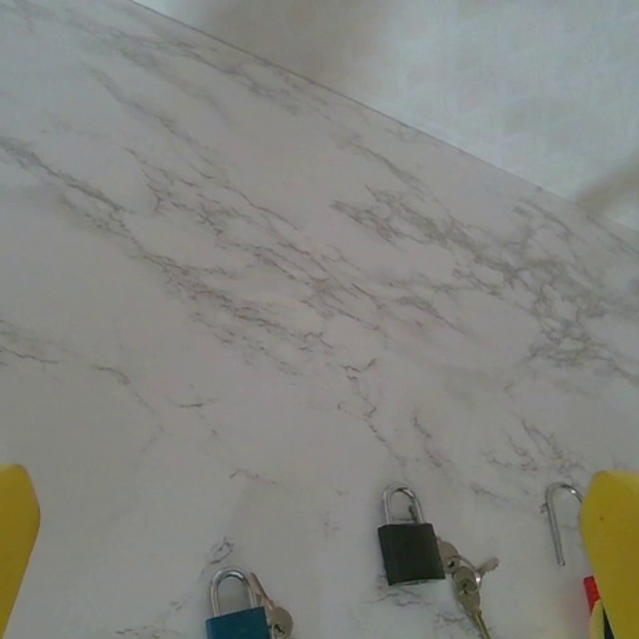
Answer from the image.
Camera's view: is rightward or leftward the way to push the blue padlock near [239, 636] so it ends up touching the black padlock near [411, 545]?
rightward
In the camera's view, should the gripper head right or left to get from the blue padlock near [239, 636] to the black padlock near [411, 545]?
right
